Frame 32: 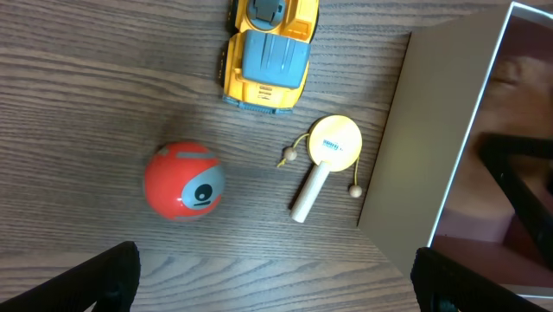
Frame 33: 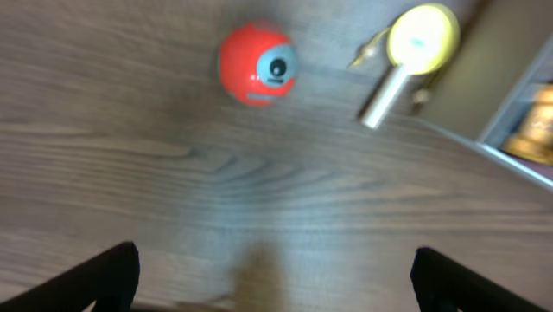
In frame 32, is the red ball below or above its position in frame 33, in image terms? Below.
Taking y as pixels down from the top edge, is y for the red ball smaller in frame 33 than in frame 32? Yes.
